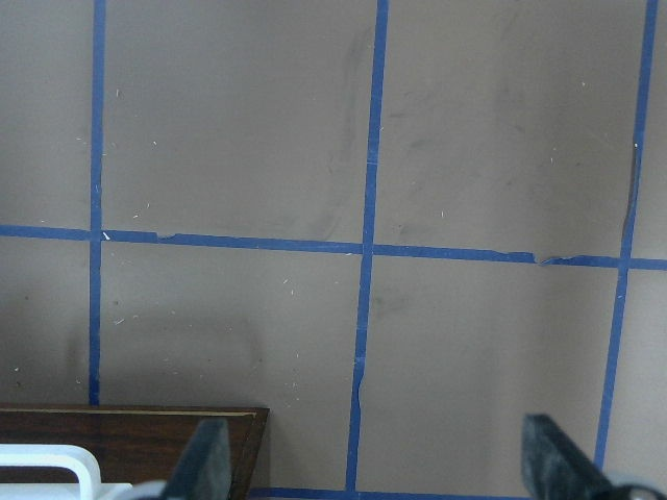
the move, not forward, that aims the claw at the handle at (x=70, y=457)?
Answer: 163 mm left, 71 mm down.
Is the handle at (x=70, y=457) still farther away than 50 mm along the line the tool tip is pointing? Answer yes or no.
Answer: Yes.
